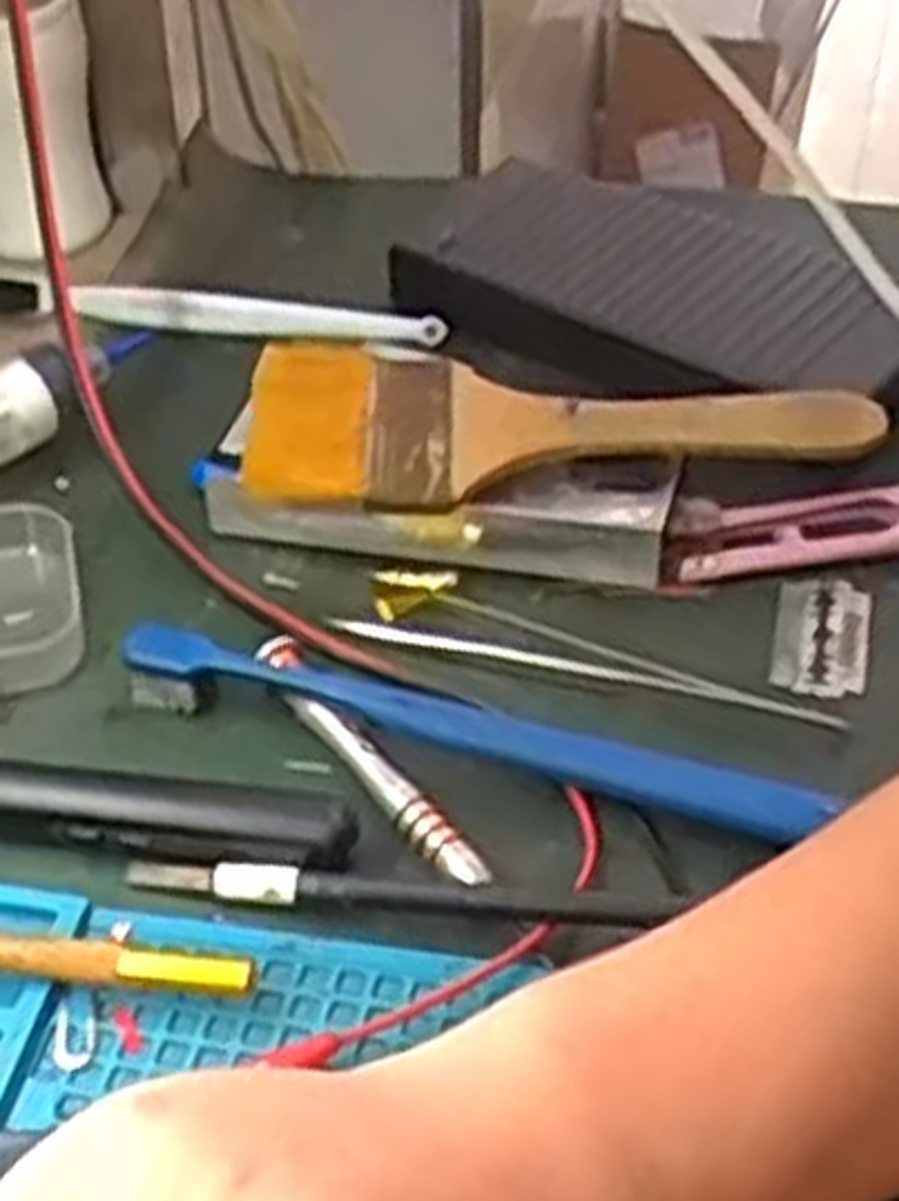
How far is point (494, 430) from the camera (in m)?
0.431
